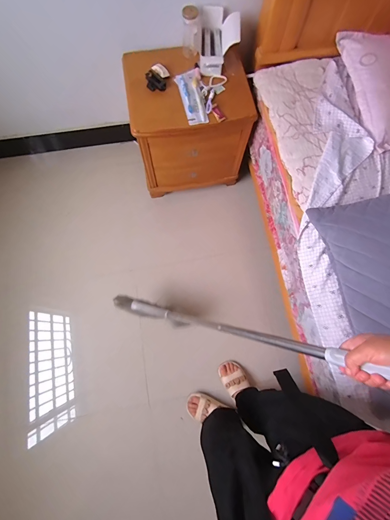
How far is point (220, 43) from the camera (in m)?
0.931
